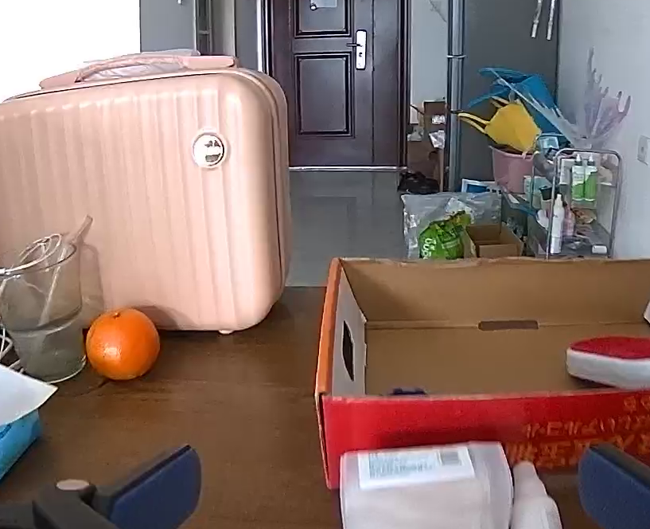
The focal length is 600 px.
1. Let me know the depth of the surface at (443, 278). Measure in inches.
Looks like 21 in.
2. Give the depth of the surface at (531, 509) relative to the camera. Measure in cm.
Approximately 28 cm.
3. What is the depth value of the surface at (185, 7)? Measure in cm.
Looks like 307 cm.
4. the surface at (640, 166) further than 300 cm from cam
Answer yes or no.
no
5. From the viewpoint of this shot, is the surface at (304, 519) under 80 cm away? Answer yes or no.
yes
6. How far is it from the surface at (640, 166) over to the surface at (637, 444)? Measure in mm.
Straight line: 1691 mm.
